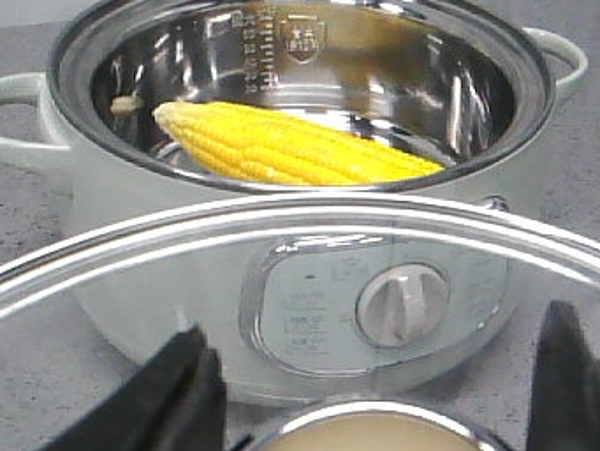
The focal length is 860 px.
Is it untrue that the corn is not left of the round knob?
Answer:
Yes.
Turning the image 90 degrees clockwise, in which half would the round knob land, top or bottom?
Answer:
Bottom.
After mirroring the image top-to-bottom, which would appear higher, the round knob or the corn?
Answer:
The round knob.
